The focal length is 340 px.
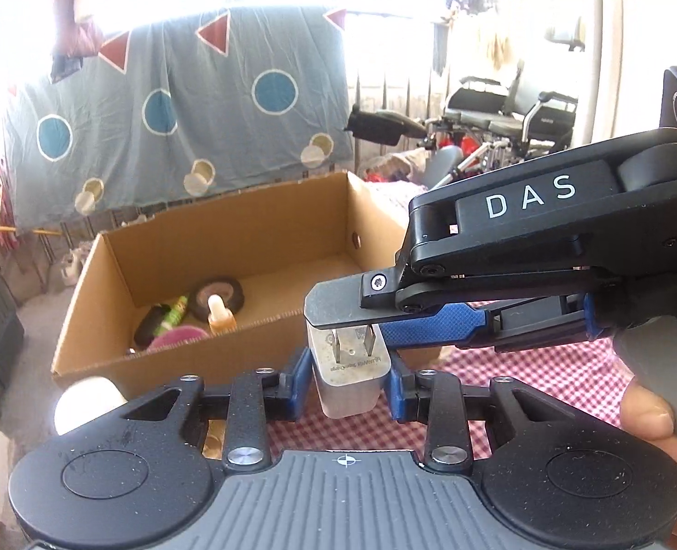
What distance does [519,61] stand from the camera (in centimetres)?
123.3

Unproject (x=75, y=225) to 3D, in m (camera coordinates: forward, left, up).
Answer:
(1.349, 1.319, 0.254)

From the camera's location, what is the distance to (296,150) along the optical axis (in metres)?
1.534

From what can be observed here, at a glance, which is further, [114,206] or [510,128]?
[114,206]

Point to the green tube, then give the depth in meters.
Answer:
[174,312], 0.342 meters

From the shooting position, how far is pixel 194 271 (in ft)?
1.251

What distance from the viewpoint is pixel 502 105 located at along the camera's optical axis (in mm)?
1339

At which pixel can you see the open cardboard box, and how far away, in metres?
[94, 340], 0.230 metres

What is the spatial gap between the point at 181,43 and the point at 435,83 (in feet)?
4.081

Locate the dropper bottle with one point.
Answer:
(220, 316)

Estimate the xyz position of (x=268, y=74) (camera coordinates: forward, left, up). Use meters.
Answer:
(1.294, 0.308, 0.871)

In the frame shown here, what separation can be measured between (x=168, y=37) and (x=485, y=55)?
5.092ft

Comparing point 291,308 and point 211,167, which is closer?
point 291,308

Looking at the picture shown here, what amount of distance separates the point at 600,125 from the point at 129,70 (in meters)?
1.739

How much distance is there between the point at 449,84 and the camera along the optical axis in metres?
1.550

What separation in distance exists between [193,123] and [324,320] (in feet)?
4.951

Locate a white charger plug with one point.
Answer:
(350, 377)

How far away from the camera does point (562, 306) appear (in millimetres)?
117

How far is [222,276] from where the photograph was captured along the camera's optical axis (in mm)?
400

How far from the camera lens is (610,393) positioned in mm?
238

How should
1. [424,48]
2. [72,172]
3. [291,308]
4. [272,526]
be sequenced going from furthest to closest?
[424,48]
[72,172]
[291,308]
[272,526]
